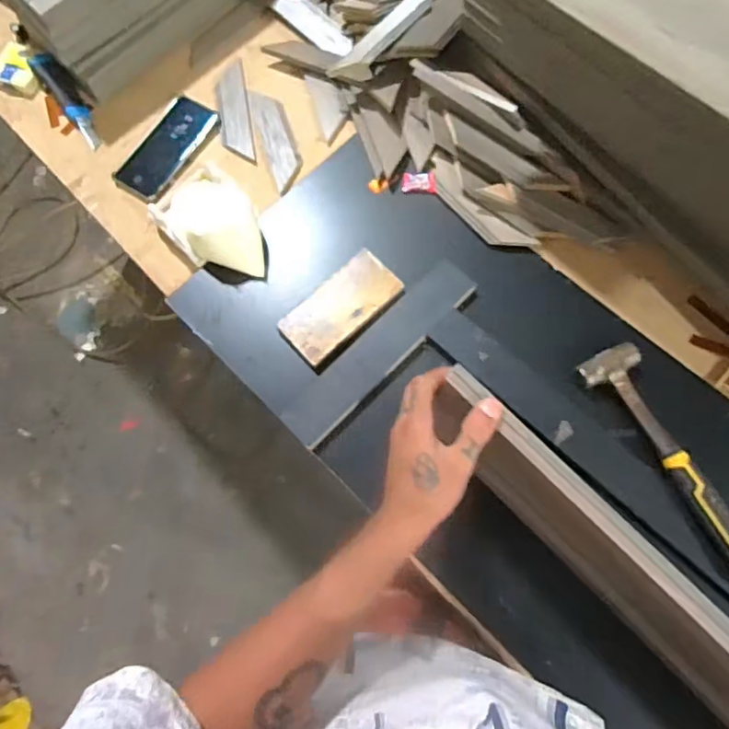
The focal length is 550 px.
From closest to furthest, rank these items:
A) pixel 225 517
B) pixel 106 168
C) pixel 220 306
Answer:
pixel 220 306, pixel 106 168, pixel 225 517

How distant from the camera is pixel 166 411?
157.5 cm

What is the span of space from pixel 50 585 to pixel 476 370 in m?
1.326

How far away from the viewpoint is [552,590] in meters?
0.597

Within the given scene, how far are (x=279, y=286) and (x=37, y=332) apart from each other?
1.280 m

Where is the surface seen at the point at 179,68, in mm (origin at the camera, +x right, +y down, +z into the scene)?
(-281, -449, 828)

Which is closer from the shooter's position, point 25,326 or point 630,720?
point 630,720

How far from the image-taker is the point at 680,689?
542mm

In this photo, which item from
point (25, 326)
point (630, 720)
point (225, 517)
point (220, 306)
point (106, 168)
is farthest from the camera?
point (25, 326)

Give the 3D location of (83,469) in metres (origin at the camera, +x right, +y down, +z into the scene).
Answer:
(-0.772, 0.289, 1.498)

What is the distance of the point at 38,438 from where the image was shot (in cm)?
152.8

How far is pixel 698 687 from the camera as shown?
0.527m

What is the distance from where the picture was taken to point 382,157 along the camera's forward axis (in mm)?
740

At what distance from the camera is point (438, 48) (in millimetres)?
710

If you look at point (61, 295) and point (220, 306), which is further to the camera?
point (61, 295)

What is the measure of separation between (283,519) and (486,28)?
124.1 cm

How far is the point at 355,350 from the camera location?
0.696 m

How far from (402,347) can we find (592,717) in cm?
41.4

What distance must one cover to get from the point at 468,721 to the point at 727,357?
515 mm

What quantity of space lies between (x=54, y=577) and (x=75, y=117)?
45.38 inches

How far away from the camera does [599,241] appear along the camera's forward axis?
2.300ft

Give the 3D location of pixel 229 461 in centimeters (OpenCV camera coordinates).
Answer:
(-38.3, 27.6, 155.0)

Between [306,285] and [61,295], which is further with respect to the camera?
[61,295]
